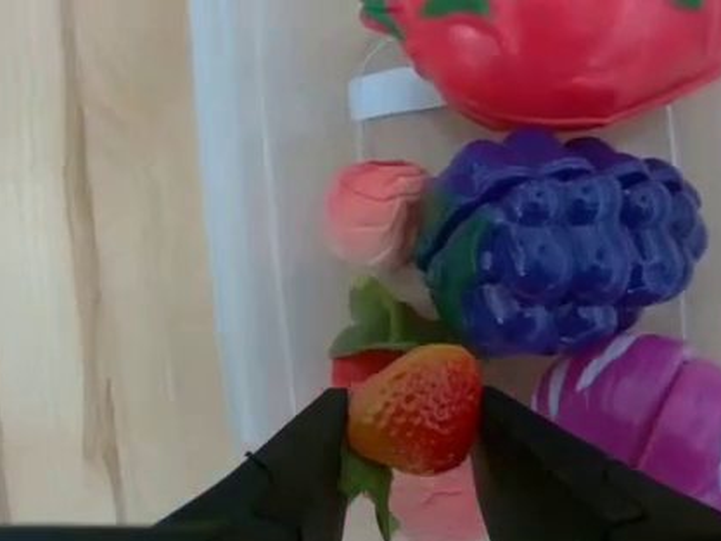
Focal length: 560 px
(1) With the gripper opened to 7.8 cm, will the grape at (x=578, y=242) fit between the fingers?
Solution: yes
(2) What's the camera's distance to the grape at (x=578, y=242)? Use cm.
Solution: about 10.4 cm
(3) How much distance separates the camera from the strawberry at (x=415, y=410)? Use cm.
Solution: about 8.9 cm
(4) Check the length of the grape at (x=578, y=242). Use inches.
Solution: about 2.5 in
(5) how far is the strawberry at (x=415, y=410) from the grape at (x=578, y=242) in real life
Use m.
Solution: about 0.046 m
